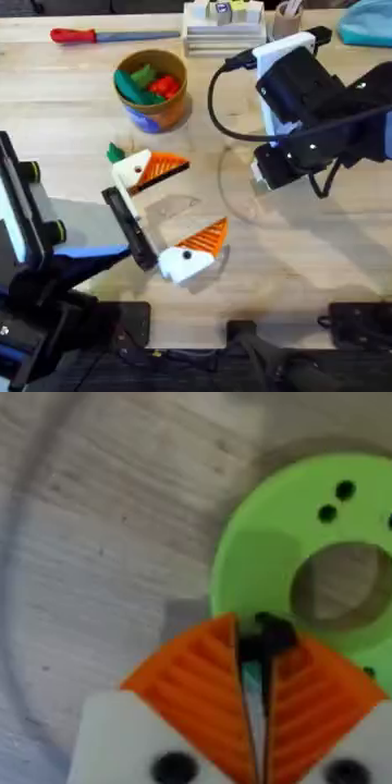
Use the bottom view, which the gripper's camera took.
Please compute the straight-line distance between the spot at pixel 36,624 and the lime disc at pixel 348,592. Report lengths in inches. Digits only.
4.4
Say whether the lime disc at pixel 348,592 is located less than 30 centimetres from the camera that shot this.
Yep.
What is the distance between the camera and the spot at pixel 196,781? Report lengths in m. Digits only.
0.145
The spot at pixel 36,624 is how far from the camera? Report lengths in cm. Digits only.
22.7
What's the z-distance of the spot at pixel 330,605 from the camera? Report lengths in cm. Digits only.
21.3
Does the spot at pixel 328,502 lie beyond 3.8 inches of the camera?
Yep.
